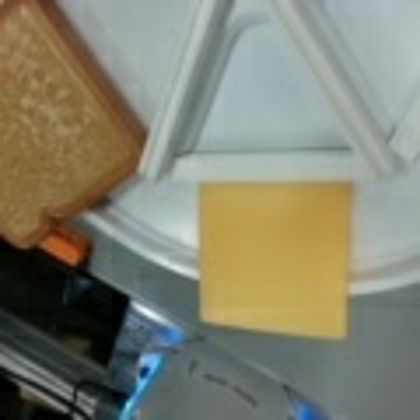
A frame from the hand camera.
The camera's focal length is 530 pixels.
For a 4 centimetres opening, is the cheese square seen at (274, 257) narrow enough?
No.
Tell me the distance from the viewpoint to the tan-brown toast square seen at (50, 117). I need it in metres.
0.218
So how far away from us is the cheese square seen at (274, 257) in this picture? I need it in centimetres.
21.5
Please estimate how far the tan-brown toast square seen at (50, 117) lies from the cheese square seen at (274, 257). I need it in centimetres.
10.8
